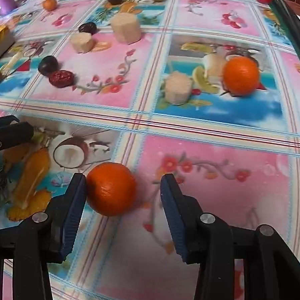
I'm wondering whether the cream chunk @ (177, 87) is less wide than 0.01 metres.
No

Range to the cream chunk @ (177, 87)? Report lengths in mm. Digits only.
165

